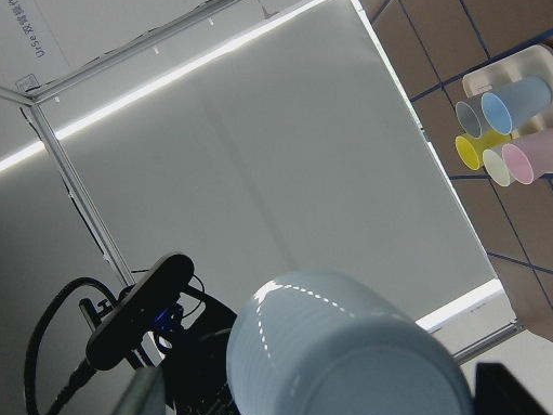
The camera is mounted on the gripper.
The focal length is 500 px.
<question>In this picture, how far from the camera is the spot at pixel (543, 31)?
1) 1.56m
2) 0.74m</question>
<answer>2)</answer>
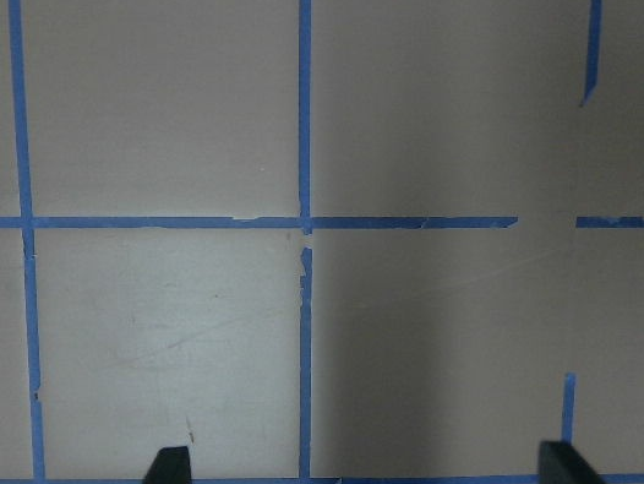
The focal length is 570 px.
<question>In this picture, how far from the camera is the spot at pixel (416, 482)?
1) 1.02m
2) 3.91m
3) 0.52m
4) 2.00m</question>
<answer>3)</answer>
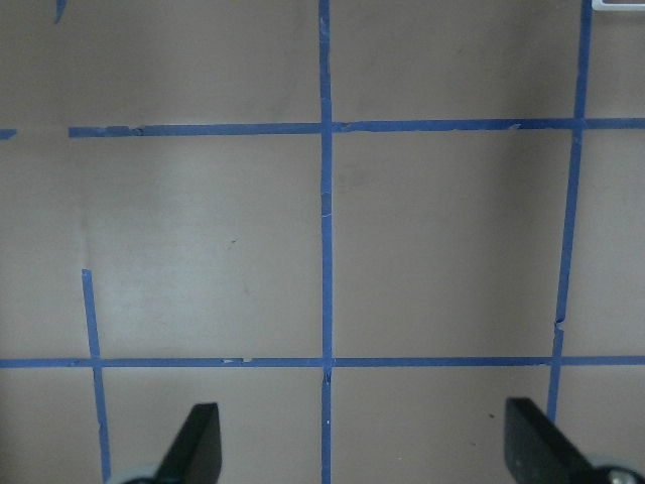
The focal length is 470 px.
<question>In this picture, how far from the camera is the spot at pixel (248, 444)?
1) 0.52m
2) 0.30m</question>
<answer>1)</answer>
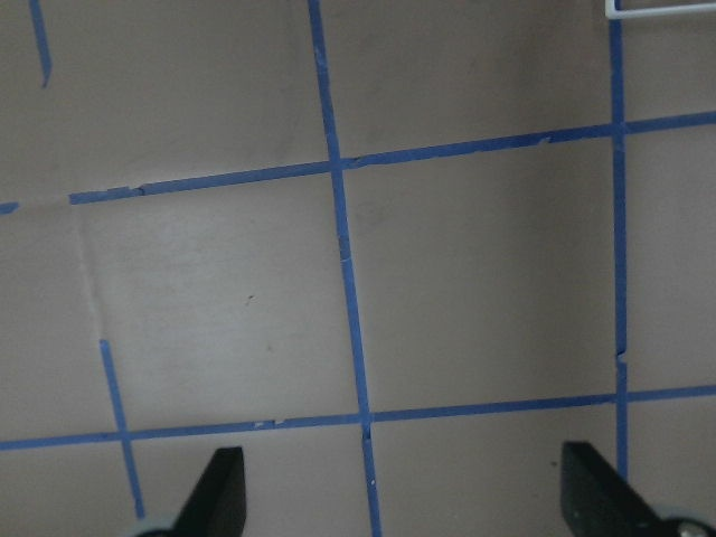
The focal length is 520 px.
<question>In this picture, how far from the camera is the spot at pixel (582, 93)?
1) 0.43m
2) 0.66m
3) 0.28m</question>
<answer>1)</answer>
